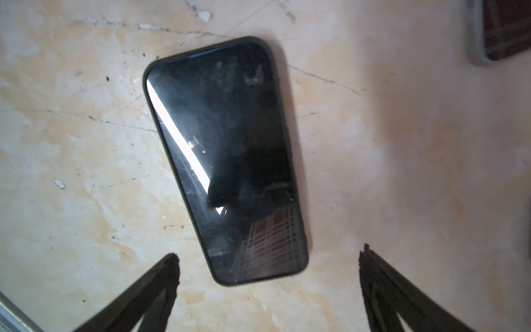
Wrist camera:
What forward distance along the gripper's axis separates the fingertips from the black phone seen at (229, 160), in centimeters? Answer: Roughly 4.4 cm.
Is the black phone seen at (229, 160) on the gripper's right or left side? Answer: Left.
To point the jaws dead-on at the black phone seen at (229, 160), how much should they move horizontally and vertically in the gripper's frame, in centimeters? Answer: Left 2.3 cm, up 3.5 cm.
